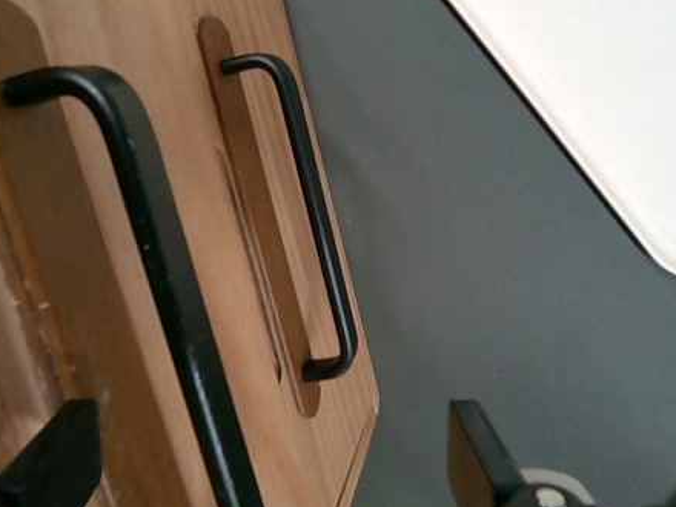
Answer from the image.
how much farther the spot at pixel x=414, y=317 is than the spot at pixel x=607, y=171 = 6.8 cm
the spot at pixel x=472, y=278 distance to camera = 41.8 cm
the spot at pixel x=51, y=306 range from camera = 14.3 cm
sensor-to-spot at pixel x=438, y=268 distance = 42.1 cm
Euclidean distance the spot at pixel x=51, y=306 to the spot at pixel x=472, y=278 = 32.0 cm
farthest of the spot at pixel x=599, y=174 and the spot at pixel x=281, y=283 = the spot at pixel x=599, y=174
